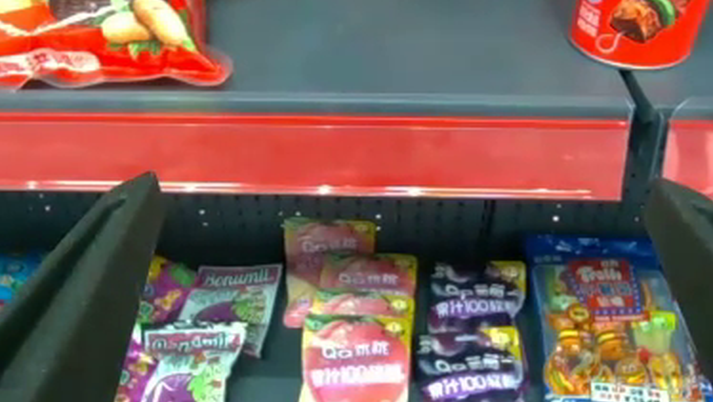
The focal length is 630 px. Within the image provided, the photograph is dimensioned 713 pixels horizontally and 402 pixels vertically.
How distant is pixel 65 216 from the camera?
76.4 centimetres

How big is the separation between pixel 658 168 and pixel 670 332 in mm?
426

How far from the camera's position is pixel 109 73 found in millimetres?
321

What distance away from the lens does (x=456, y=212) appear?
2.445 ft

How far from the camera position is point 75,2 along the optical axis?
1.044 feet

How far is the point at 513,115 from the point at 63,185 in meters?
0.232

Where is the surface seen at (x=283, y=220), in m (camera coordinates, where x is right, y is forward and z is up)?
(-0.090, 0.767, -0.025)

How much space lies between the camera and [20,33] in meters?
0.321

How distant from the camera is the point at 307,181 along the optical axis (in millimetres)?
314

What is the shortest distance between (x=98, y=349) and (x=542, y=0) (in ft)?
1.235

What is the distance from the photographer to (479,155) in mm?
306

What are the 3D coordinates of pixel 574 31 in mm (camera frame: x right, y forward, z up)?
(124, 358, 96)

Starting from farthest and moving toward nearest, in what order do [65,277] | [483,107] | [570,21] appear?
[570,21]
[483,107]
[65,277]

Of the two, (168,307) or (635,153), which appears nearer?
(635,153)

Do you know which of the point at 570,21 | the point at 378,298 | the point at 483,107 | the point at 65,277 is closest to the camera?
the point at 65,277

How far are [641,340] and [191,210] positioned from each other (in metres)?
0.531

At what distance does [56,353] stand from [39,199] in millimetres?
750

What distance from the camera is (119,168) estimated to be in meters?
0.320

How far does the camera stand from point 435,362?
65.4cm

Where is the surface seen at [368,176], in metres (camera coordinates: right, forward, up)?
(0.006, 0.311, 0.012)

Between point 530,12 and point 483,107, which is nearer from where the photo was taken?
point 483,107

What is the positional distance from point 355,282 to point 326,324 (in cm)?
8.1

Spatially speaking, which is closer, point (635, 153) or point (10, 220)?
point (635, 153)
